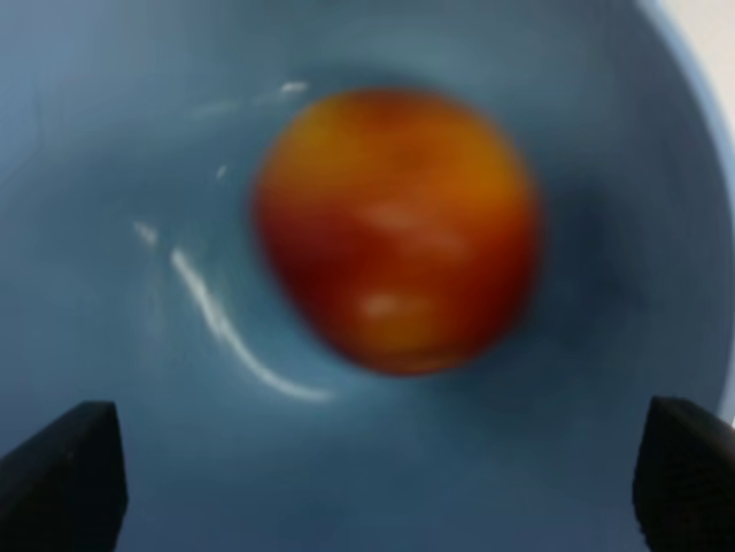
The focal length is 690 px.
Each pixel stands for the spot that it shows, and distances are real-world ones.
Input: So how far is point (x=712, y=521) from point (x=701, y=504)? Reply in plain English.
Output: The real-world distance between point (x=712, y=521) and point (x=701, y=504) is approximately 0.3cm.
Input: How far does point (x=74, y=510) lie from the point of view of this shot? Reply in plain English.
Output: Seen from the camera, point (x=74, y=510) lies at a depth of 10.0cm.
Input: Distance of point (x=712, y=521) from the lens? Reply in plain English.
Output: The z-distance from the camera to point (x=712, y=521) is 9.9cm.
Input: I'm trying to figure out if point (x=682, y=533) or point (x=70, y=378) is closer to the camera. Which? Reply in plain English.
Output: Between point (x=70, y=378) and point (x=682, y=533), the nearer to the camera turns out to be point (x=682, y=533).
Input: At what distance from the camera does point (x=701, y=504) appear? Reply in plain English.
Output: In camera coordinates, point (x=701, y=504) has a depth of 10.2cm.
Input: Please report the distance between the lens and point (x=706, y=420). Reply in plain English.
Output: As far as I can tell, point (x=706, y=420) is 10.8cm from the camera.
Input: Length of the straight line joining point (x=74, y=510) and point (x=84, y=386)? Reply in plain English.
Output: Measured point to point, point (x=74, y=510) and point (x=84, y=386) are 13.1cm apart.
